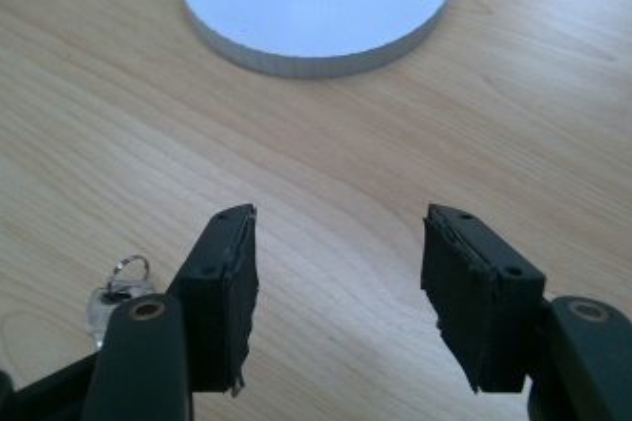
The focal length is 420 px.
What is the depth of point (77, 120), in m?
0.222
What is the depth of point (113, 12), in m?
0.256
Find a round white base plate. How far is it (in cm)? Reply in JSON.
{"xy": [307, 31], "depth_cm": 22.6}
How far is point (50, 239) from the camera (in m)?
0.194
